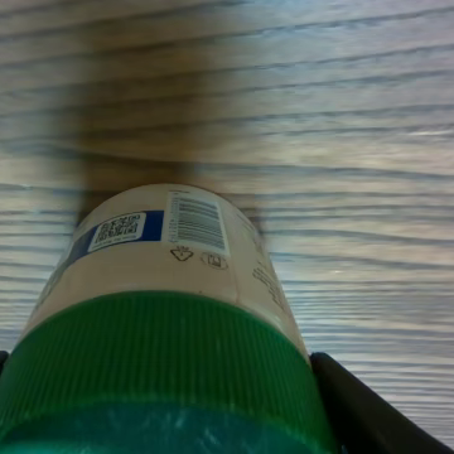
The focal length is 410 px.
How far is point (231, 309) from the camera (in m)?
0.072
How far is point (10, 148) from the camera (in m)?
0.126
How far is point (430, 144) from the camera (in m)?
0.121
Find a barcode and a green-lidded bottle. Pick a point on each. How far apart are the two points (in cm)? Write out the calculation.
Barcode: pixel (194, 213), depth ≈ 10.5 cm
Green-lidded bottle: pixel (158, 366), depth ≈ 6.0 cm
Difference in the image plane ≈ 2.5 cm
Depth difference = 10.5 − 6.0 = 4.5 cm
Total distance = √(difference in the image plane² + depth difference²) = √(2.5² + 4.5²) = 5.1 cm
